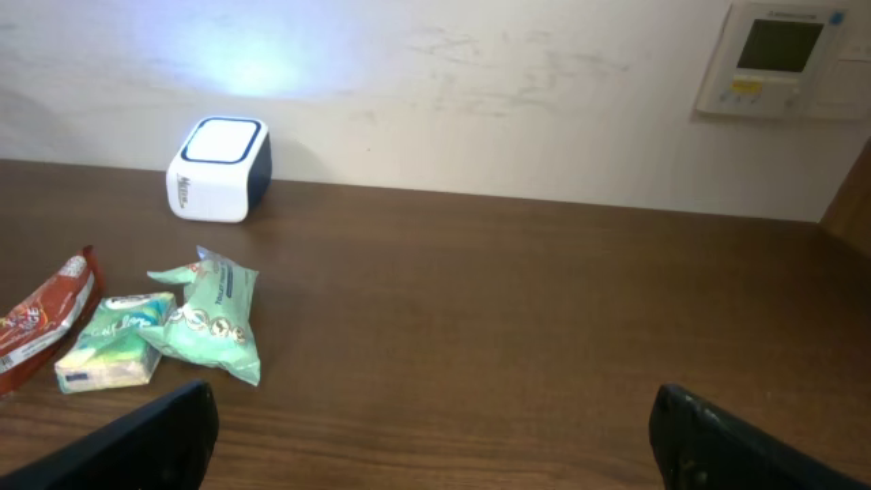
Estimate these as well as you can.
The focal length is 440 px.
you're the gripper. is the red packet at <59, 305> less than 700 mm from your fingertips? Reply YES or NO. YES
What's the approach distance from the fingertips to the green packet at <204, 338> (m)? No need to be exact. 0.17 m
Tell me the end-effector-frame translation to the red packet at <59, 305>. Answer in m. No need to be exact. 0.27 m left / 0.10 m down / 0.20 m forward
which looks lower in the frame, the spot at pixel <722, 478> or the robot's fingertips the spot at pixel <722, 478>
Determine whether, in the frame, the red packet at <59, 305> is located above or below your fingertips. above
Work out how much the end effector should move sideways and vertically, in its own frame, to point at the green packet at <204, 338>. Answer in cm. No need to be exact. 15 cm left / 11 cm down
